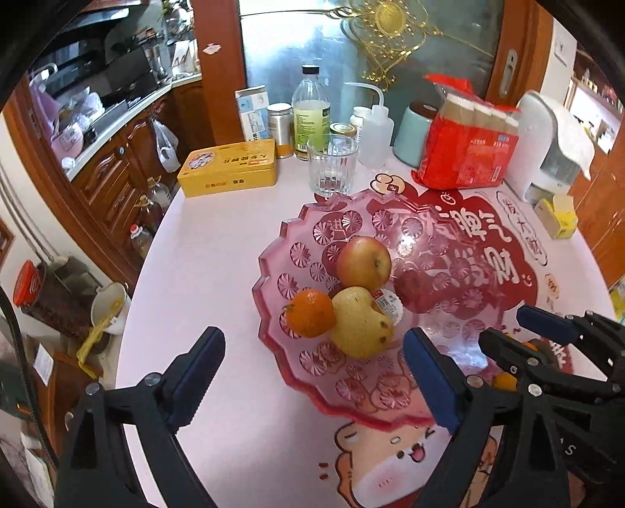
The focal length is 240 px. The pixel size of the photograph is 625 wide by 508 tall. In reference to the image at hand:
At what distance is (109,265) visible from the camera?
0.831 m

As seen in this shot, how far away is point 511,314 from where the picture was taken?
0.883 ft

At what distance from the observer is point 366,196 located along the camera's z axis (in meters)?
0.298

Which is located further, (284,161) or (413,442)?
(284,161)

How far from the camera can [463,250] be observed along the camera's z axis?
0.859ft

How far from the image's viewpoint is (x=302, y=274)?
10.60 inches

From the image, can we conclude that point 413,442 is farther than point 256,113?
No

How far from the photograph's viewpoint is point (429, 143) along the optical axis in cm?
36.0

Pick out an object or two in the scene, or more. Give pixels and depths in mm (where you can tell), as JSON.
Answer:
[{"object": "drinking glass", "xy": [332, 166]}, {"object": "yellow pear", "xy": [361, 321], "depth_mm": 205}, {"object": "squeeze bottle", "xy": [375, 133], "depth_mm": 394}, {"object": "yellow tin", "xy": [229, 167], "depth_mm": 374}, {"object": "red-yellow apple", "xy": [364, 263], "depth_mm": 246}, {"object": "small dark red fruit", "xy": [411, 286], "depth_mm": 296}]

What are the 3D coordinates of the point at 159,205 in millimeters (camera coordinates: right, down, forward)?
(-908, -359, 1209)

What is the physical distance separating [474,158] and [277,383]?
505mm

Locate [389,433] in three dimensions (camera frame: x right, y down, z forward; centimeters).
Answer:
(8.3, 17.8, 19.9)

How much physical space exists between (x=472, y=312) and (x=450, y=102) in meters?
0.334

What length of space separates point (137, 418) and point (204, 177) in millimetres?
409

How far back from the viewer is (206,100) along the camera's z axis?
0.397 metres

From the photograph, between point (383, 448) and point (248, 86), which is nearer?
point (383, 448)

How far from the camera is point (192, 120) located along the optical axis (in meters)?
1.473

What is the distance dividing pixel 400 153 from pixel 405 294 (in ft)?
1.108
